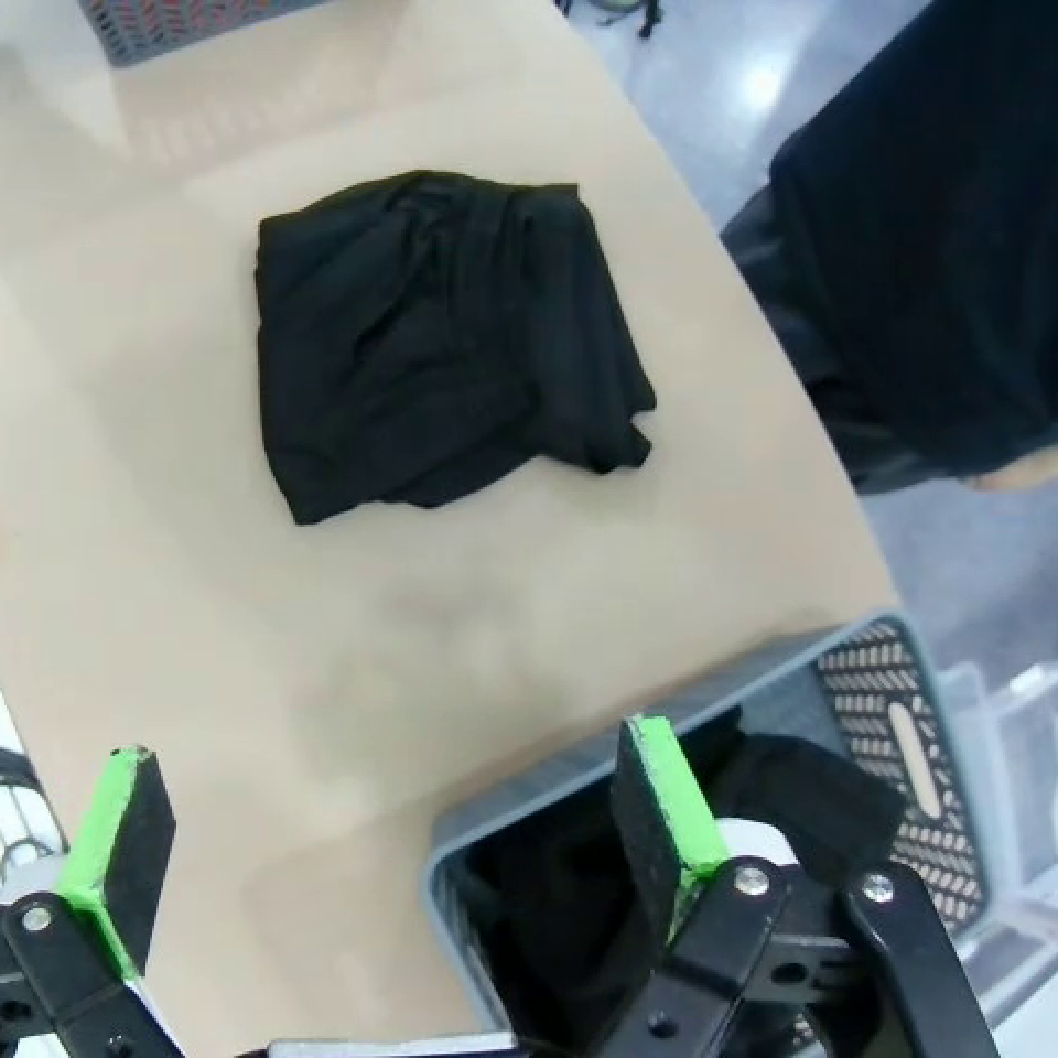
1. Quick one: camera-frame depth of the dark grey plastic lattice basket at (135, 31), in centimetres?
51.2 centimetres
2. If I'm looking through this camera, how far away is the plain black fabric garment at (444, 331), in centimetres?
48.6 centimetres
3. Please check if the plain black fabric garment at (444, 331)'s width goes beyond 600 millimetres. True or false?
false
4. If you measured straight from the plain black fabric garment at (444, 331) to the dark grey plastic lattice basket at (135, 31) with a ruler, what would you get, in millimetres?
364 millimetres
